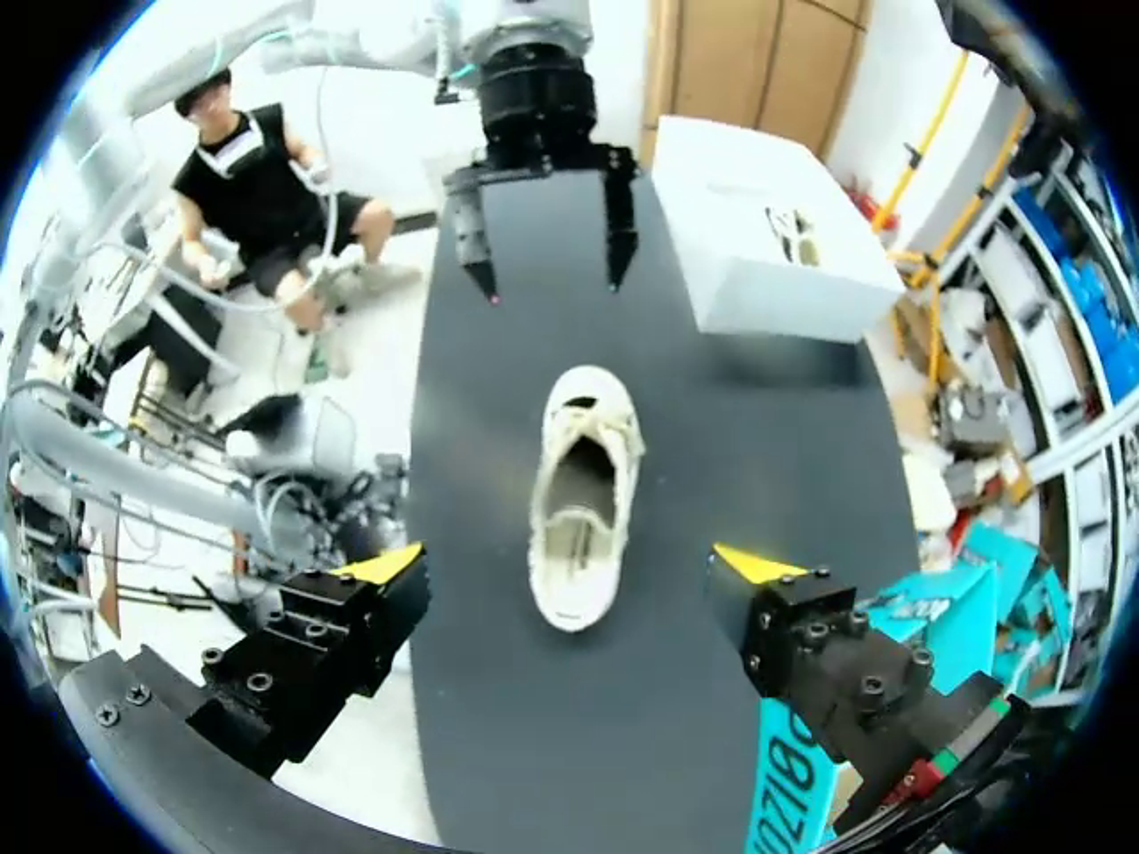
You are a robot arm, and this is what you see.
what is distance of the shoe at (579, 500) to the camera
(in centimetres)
About 31.8 centimetres.
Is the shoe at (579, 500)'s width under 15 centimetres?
Yes.
